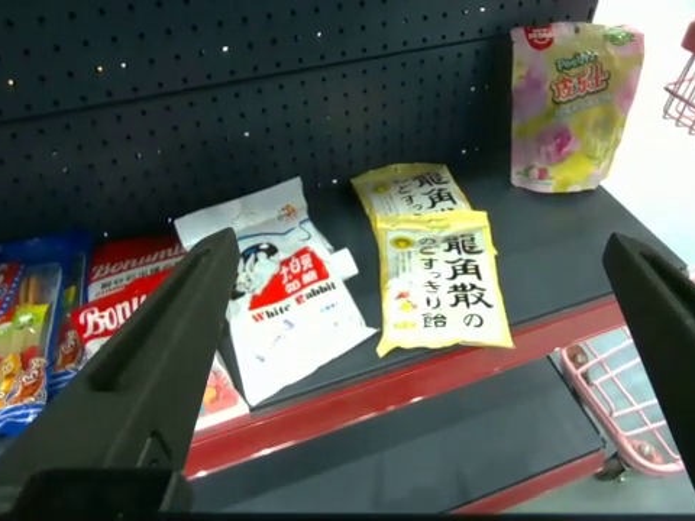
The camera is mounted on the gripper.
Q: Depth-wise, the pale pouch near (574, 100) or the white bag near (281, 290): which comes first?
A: The white bag
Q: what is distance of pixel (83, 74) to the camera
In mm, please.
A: 477 mm
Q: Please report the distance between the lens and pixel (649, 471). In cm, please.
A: 72.6 cm
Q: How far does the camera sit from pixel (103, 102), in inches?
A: 19.6 in
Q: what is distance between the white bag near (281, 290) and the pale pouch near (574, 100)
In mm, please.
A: 416 mm
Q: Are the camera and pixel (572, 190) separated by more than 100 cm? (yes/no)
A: No
